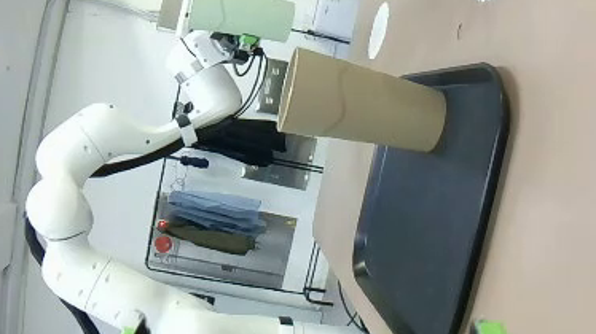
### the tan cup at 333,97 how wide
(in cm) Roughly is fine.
7 cm

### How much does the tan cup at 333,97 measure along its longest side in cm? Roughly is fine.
16 cm

